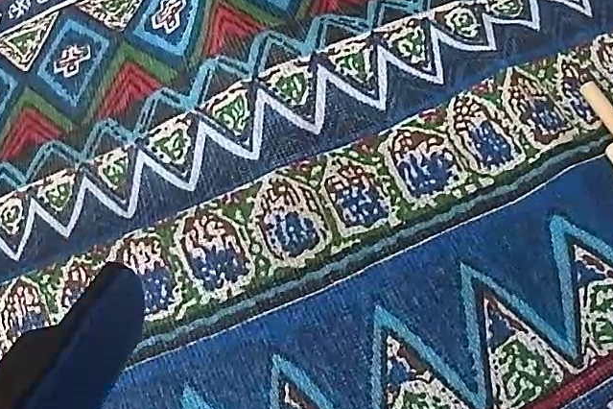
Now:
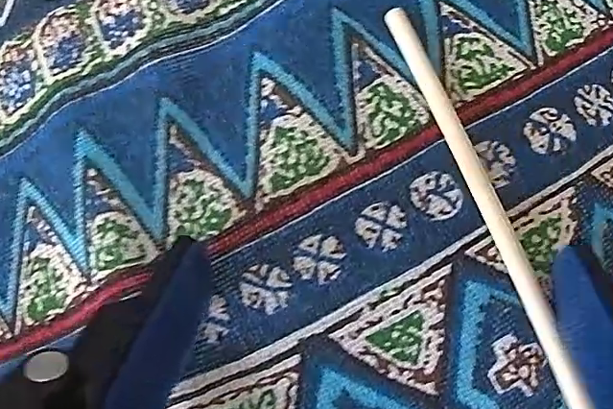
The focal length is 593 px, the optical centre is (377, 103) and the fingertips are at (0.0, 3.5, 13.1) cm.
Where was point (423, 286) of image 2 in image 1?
out of view
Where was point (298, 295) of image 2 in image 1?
out of view
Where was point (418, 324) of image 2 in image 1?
out of view
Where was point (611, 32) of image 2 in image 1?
out of view
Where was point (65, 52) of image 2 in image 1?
[152, 288]
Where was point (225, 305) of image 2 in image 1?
out of view
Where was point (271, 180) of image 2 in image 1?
out of view
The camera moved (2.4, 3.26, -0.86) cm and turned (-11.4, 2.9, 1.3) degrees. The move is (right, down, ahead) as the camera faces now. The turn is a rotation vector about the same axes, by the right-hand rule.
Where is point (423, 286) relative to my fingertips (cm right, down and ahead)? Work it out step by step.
Same point in image 1: out of view, so can't triangulate
Depth by eye ~ 12.1 cm
Right of the camera ~ 1.0 cm
Down from the camera ~ 3.9 cm
Offset = (right, down, depth) - fingertips = (1.0, 3.9, 12.1) - (0.0, 3.5, 13.1) = (1.0, 0.4, -1.0) cm
Would closing now pinch that exact spot? yes
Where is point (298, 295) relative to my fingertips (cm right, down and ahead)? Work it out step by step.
Same point in image 1: out of view, so can't triangulate
Depth by eye ~ 12.1 cm
Right of the camera ~ -1.7 cm
Down from the camera ~ 4.1 cm
Offset = (right, down, depth) - fingertips = (-1.7, 4.1, 12.1) - (0.0, 3.5, 13.1) = (-1.7, 0.6, -1.0) cm
Would closing now pinch that exact spot? yes
